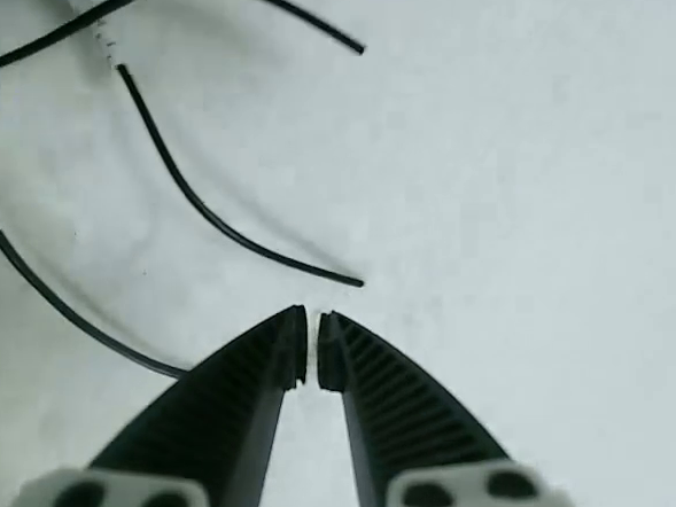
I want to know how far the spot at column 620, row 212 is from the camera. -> It's about 8.8 in away.
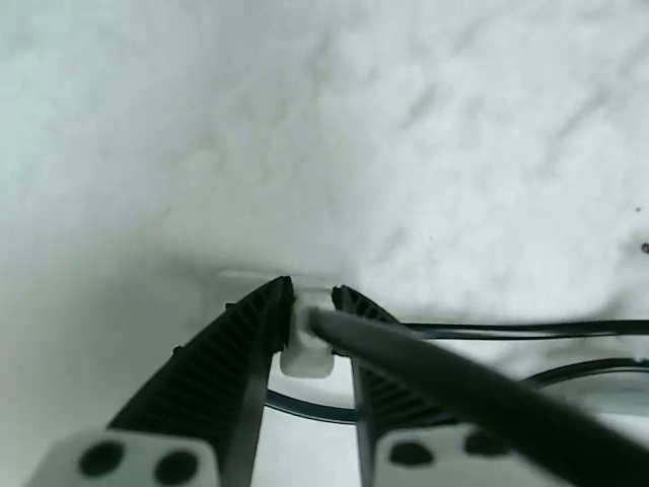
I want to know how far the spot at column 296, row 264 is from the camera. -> It's about 6.2 in away.
